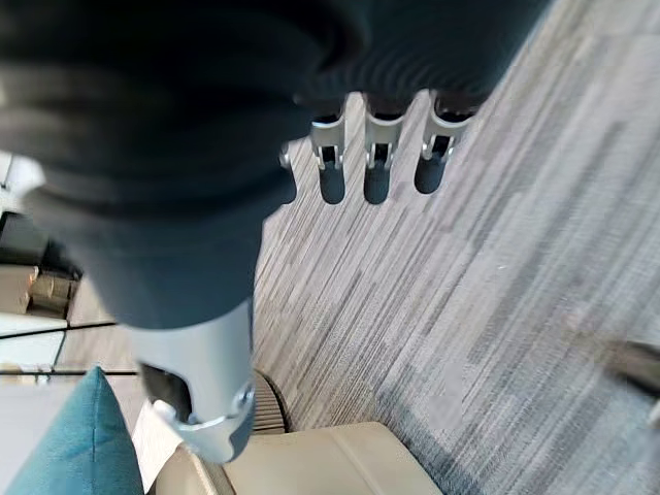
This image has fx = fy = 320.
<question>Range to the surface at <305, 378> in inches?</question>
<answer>35.7 in</answer>
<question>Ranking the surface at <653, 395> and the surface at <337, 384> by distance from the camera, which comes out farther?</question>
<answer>the surface at <337, 384></answer>
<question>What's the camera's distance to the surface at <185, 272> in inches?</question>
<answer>2.0 in</answer>
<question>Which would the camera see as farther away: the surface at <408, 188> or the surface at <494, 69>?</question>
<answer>the surface at <408, 188></answer>
